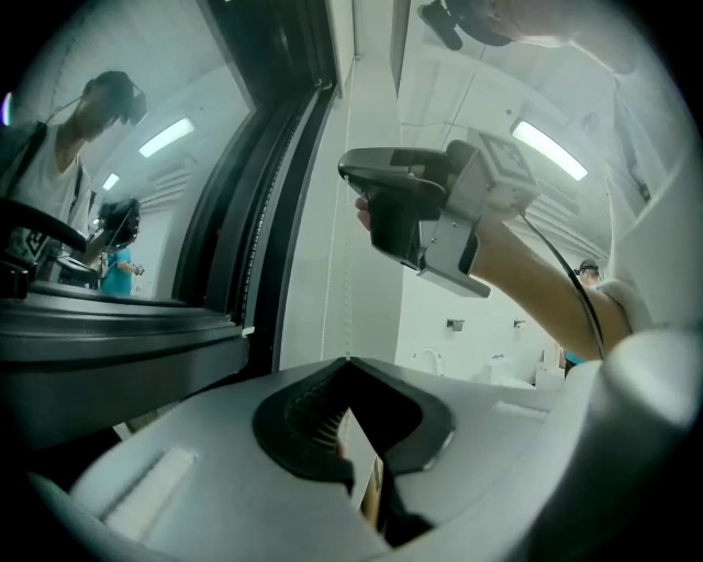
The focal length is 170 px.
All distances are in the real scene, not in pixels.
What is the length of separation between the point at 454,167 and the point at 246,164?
387 millimetres

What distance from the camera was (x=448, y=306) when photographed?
188.6 cm

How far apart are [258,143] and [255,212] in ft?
0.648

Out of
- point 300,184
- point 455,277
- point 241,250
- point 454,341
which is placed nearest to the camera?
point 455,277

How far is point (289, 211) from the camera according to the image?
310mm

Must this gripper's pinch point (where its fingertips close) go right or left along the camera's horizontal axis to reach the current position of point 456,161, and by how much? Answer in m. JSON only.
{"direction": "right", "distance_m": 0.077}

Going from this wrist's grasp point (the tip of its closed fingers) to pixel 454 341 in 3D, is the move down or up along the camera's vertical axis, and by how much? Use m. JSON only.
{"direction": "down", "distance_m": 0.753}

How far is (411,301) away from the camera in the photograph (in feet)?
6.316

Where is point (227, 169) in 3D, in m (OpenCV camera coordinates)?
(-0.273, -0.246, 0.285)

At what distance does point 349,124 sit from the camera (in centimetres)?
39.9

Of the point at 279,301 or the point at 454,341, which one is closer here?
the point at 279,301

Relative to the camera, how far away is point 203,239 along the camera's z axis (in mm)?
259

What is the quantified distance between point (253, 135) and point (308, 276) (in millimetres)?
388

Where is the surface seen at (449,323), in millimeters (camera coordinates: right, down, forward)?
(1259, 563, 1848)

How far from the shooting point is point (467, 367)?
68.72 inches

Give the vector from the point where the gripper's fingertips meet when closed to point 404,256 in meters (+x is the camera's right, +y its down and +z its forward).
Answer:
(0.048, -0.075, 0.049)

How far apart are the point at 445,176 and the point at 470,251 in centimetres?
6.3

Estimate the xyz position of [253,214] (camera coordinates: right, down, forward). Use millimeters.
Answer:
(-172, -115, 264)

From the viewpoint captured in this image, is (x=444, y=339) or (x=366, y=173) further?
(x=444, y=339)

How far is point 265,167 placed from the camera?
27.8 centimetres

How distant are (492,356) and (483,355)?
17.1 cm

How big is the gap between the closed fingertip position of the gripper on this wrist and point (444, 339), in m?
2.205

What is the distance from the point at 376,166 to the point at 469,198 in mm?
83

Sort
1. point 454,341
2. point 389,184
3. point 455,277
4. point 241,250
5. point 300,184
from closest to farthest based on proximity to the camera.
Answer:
point 455,277
point 389,184
point 241,250
point 300,184
point 454,341

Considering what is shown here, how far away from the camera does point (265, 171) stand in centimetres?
27.7

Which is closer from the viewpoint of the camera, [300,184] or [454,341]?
[300,184]

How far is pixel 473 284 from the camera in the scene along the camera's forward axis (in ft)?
0.341
